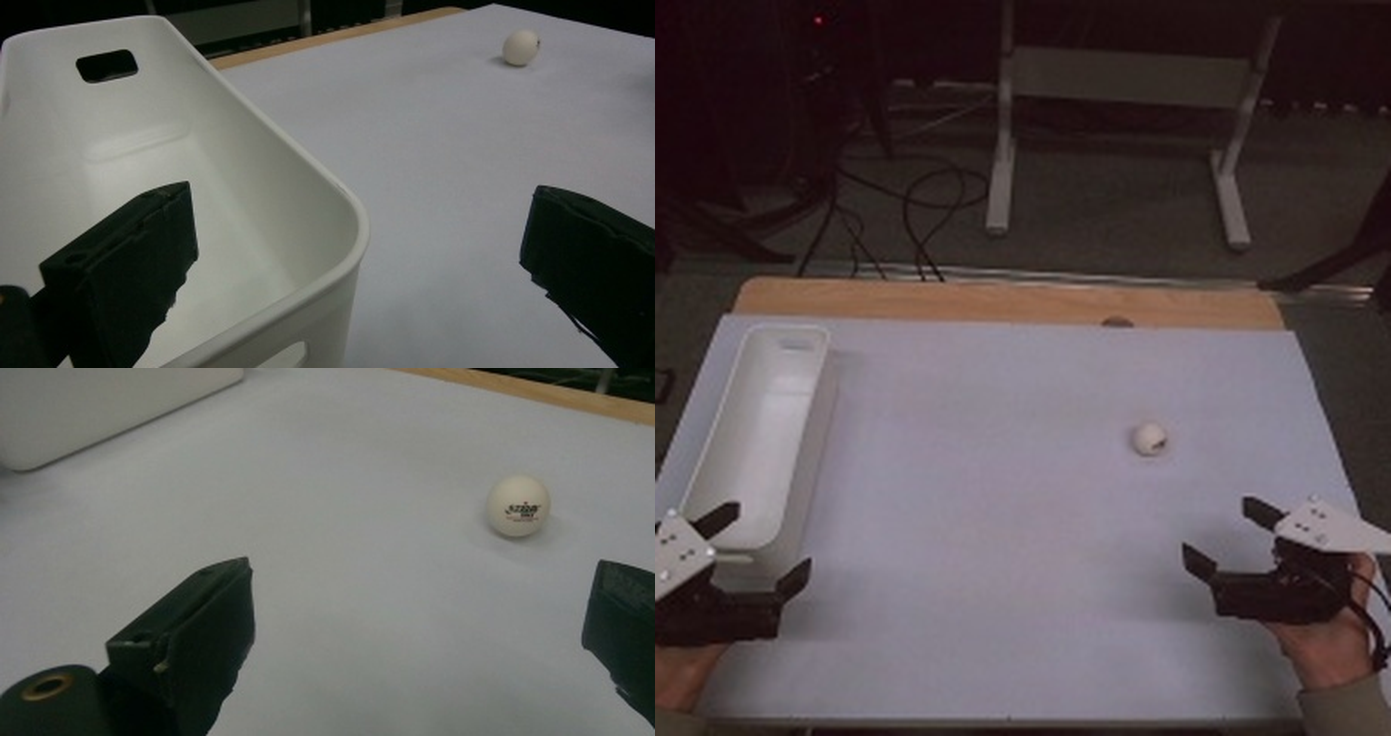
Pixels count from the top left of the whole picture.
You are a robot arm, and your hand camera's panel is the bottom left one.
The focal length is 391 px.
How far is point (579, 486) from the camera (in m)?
0.30
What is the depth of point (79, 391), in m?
0.35
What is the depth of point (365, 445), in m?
0.36
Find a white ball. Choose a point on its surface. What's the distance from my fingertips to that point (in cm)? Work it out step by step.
Where the fingertips would meet: at (409, 579), depth ≈ 11.2 cm
White ball: at (517, 504), depth ≈ 23.7 cm
Ahead = object depth - fingertip depth = 23.7 - 11.2 = 12.5 cm
Right of the fingertips ≈ 7.6 cm
Down from the fingertips ≈ -3.8 cm
Straight-line distance = sqrt(ahead^2 + right^2 + down^2) = sqrt(12.5^2 + 7.6^2 + (-3.8)^2) = 15.1 cm
